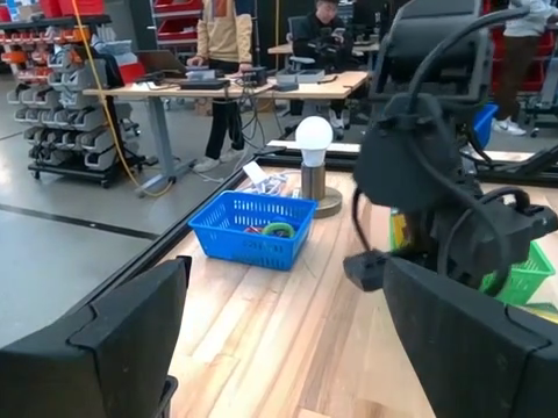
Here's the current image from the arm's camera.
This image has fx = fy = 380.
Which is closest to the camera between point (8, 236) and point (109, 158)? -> point (8, 236)
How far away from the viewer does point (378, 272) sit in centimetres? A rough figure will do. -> 32 centimetres
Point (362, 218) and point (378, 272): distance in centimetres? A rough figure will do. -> 30 centimetres
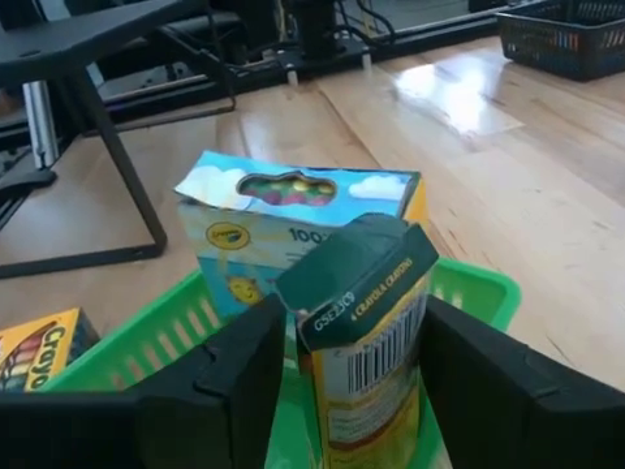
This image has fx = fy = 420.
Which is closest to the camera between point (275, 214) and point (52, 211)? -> point (275, 214)
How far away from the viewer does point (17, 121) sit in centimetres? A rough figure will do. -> 59 centimetres
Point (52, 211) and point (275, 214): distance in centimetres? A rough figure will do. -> 35 centimetres
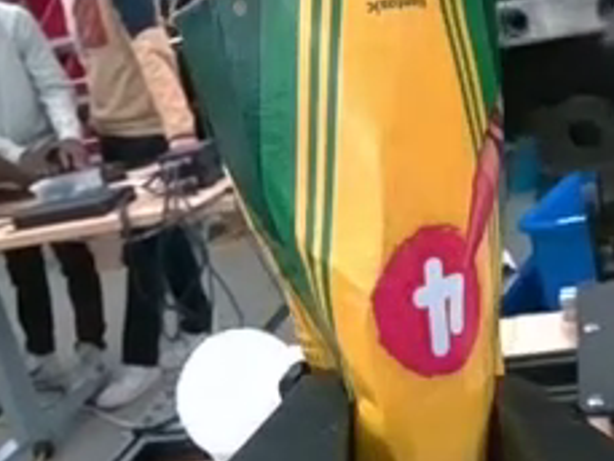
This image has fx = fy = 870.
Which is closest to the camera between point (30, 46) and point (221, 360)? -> point (221, 360)
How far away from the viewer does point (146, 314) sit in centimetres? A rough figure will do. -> 305 centimetres
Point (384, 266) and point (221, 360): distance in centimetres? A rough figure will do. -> 29 centimetres
